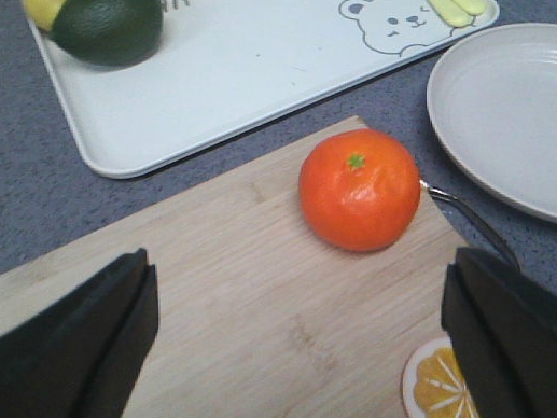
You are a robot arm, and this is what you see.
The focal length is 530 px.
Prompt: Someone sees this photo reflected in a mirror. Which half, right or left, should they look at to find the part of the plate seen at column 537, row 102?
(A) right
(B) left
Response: B

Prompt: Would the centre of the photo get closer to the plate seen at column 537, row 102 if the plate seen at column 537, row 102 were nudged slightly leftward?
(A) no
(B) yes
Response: B

